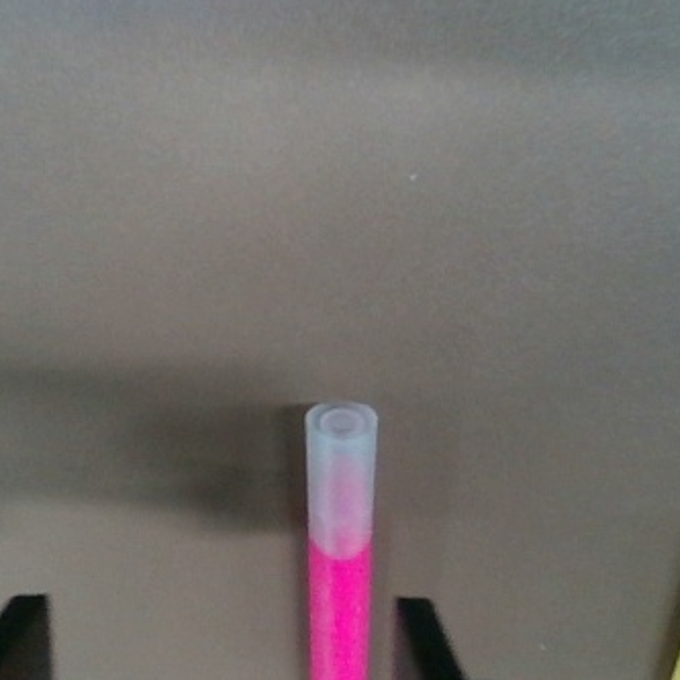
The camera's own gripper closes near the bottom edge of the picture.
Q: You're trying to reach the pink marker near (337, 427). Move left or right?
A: Right
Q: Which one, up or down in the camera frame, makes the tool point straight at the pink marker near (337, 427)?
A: Up
